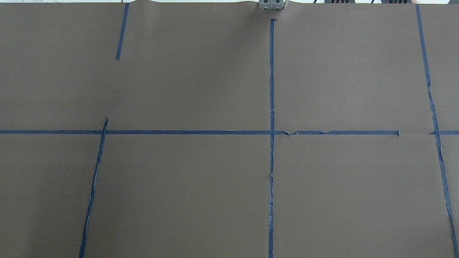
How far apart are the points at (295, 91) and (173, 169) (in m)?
0.355
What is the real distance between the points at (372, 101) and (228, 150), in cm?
38.0
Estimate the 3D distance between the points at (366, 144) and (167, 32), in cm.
60.3
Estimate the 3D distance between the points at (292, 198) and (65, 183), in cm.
51.8
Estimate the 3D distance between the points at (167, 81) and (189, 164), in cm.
23.8
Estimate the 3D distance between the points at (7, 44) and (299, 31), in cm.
77.2
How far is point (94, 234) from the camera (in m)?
0.807
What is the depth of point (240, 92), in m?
0.936
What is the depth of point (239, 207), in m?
0.830
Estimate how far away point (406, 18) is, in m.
1.025
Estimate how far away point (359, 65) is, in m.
0.975
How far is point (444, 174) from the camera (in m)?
0.860
